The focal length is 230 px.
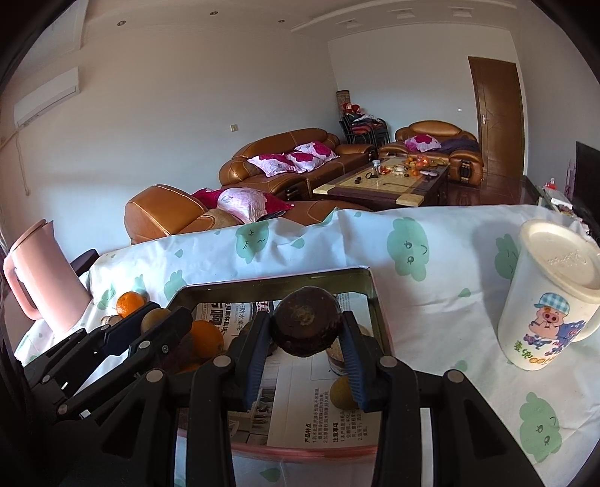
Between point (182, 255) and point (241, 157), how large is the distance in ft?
8.287

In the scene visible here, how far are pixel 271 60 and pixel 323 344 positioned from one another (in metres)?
3.850

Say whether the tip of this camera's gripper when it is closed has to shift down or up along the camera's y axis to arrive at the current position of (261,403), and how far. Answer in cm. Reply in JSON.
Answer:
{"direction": "down", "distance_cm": 7.6}

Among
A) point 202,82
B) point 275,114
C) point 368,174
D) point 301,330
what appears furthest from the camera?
point 275,114

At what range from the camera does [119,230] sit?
1761 millimetres

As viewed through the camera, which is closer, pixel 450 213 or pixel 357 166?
pixel 450 213

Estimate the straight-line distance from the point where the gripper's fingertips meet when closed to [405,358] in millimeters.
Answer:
97

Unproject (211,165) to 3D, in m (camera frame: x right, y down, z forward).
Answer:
(-1.067, -1.087, 2.385)

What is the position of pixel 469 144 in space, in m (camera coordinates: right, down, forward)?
(2.351, -1.601, 2.324)

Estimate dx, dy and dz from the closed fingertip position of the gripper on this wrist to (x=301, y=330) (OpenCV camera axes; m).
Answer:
(-0.002, -0.001, -0.021)

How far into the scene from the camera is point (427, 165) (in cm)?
165.0

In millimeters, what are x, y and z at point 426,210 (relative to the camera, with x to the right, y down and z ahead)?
(137, -53, 226)

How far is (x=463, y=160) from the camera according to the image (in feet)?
7.450

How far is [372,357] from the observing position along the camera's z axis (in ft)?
0.259

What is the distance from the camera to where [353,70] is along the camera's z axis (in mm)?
3233

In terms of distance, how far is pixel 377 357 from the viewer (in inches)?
3.10

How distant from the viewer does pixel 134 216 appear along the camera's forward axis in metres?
1.220

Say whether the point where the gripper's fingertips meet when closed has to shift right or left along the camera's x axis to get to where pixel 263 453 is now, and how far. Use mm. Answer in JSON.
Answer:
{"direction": "left", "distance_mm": 22}

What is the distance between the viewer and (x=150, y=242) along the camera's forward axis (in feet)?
1.048

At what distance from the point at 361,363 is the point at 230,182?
102.00 inches

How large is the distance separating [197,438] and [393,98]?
455.7 centimetres

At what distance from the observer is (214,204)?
4.443 feet

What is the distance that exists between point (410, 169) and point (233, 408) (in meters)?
2.021

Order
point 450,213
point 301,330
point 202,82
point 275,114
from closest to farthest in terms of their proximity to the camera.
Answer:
point 301,330, point 450,213, point 202,82, point 275,114

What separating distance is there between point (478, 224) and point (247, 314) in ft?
0.890

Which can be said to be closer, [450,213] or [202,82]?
[450,213]

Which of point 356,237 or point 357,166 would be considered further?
point 357,166
